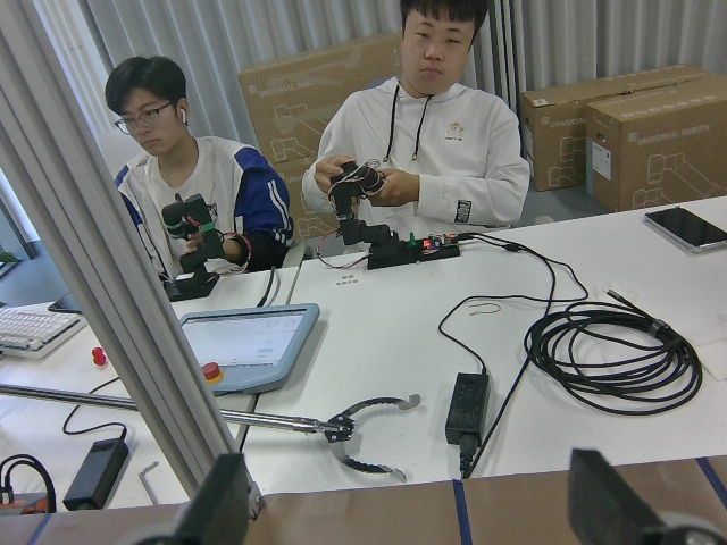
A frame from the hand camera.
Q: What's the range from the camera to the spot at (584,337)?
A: 79.8 cm
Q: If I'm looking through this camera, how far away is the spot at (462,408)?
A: 69.0 cm
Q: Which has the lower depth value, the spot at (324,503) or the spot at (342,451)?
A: The spot at (324,503)
